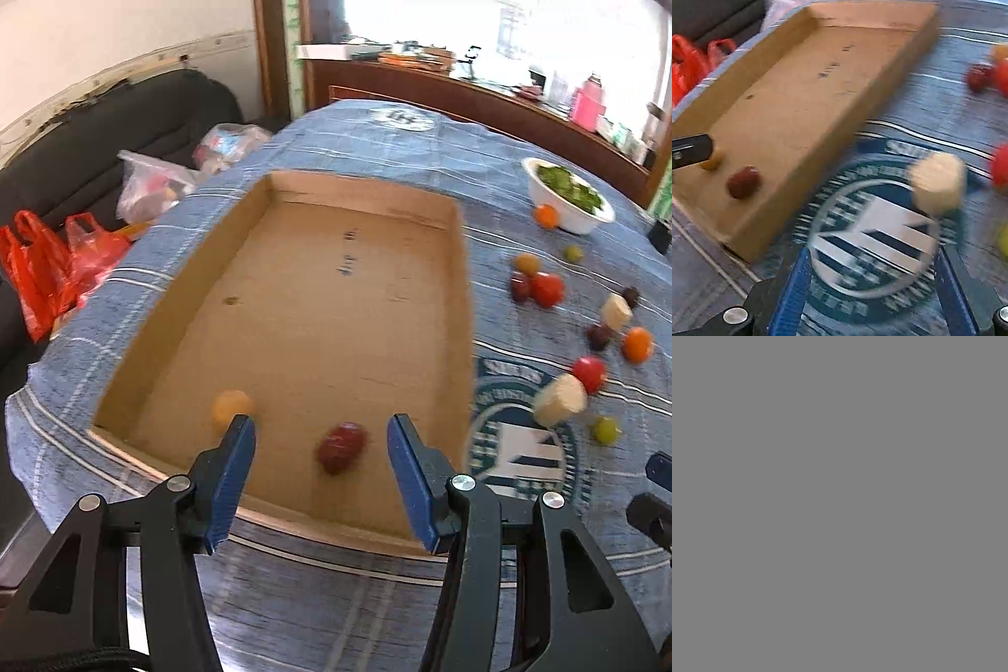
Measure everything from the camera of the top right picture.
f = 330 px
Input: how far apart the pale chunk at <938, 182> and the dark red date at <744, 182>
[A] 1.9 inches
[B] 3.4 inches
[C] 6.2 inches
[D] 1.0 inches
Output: C
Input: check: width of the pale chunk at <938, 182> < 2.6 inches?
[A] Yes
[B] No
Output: A
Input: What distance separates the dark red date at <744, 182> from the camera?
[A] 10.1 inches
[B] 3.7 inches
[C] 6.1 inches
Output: A
